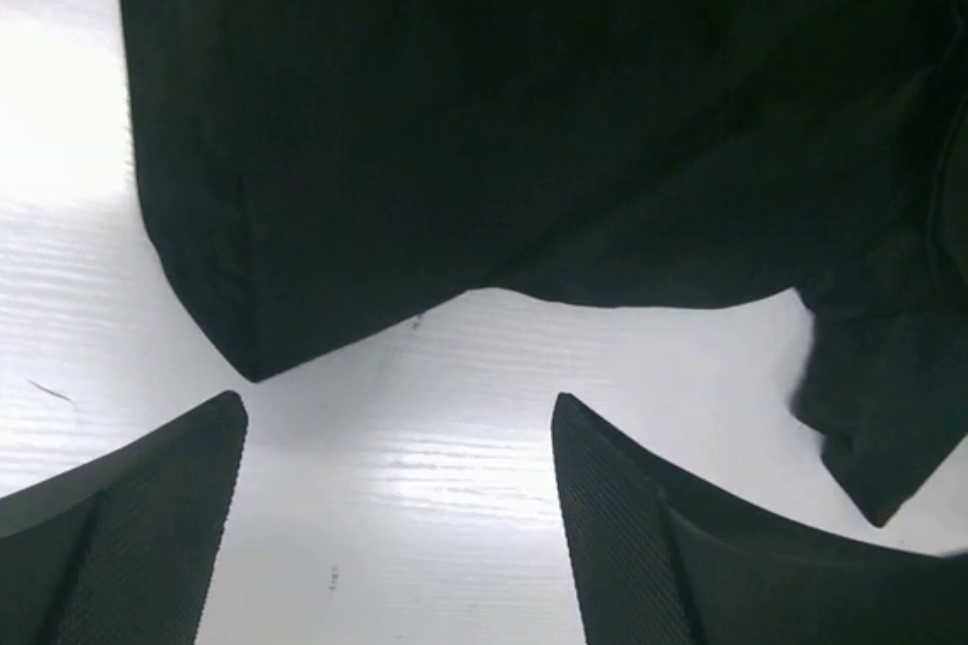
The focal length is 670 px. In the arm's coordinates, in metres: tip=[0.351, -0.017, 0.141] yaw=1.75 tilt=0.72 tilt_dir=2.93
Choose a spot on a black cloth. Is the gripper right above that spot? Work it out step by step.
Black cloth: pixel (399, 112)
Where the gripper would land: (307, 305)
Offset right in the image ≈ 0.038 m
Offset up in the image ≈ 0.073 m
Image right, in the arm's axes = (cos(yaw), sin(yaw)) = (cos(1.75), sin(1.75)) = (-0.178, 0.984)
Image up, in the arm's axes = (-sin(yaw), cos(yaw)) = (-0.984, -0.178)
Move = offset right · image right + offset up · image up = 0.038 · (-0.178, 0.984) + 0.073 · (-0.984, -0.178) = (-0.079, 0.024) m
Goal = tip + move = (0.351, -0.017) + (-0.079, 0.024) = (0.272, 0.007) m
Length of the move = √((-0.079)² + 0.024²) = 0.083 m
Lined up (within 0.02 m)? 0.083 ≥ 0.02, so no
